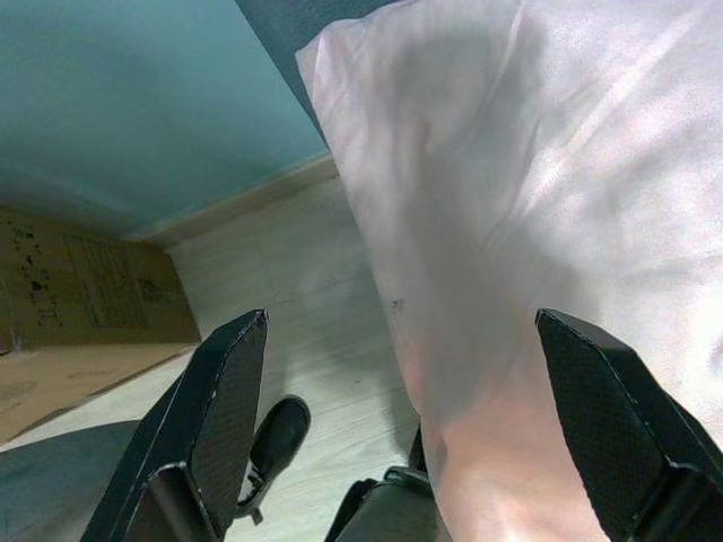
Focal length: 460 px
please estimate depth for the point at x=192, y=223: 741mm.
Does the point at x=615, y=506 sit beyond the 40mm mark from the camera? Yes.
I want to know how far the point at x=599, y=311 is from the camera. 135mm.
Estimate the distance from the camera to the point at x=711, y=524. 67mm.
